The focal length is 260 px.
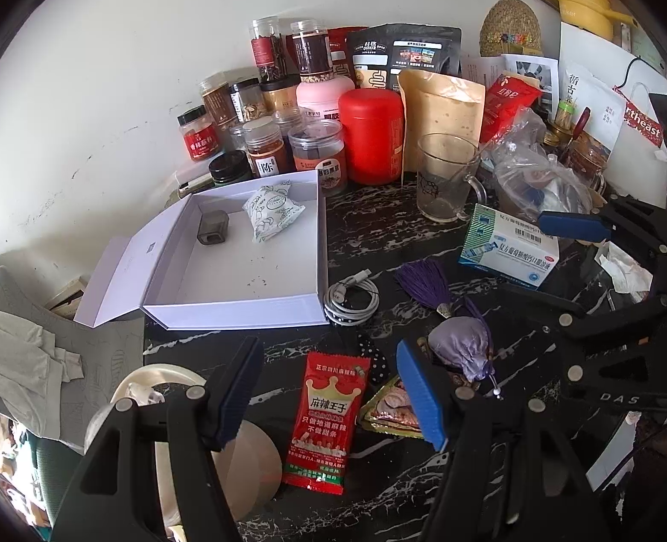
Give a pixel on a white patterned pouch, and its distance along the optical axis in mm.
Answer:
[271, 211], 396 mm

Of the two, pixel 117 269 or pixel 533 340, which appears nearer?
pixel 533 340

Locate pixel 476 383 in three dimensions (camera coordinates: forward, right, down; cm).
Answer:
(24.2, 15.9, 12.5)

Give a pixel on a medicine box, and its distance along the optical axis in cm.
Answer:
(510, 249), 28.7 cm

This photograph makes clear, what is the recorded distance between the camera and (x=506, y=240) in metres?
0.281

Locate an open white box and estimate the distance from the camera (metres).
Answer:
(236, 312), 0.299 metres

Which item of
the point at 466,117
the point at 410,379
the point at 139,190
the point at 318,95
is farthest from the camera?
the point at 139,190

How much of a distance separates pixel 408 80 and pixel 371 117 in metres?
0.097

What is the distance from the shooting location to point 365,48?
0.389 metres

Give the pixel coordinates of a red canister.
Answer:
[371, 135]

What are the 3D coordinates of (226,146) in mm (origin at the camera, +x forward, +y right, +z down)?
(534, -250, -294)

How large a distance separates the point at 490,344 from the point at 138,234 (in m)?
0.692

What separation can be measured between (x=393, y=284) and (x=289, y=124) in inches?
13.42

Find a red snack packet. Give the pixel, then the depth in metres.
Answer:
(324, 420), 0.239 metres

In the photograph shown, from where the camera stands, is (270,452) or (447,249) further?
(447,249)

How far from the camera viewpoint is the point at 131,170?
501 mm

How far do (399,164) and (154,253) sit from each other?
463 mm

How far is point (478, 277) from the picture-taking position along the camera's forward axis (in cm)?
34.1

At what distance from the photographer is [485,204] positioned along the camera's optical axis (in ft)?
1.044

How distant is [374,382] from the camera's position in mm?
276

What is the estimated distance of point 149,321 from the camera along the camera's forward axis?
0.356 m

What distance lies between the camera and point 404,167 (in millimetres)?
471

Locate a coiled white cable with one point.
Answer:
(352, 301)
